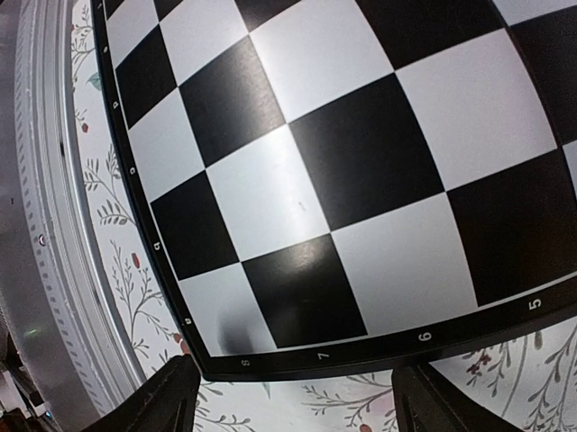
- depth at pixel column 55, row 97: 6.6 inches.
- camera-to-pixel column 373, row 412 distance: 4.0 inches.
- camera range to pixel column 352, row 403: 4.1 inches.
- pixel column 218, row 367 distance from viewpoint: 4.4 inches.
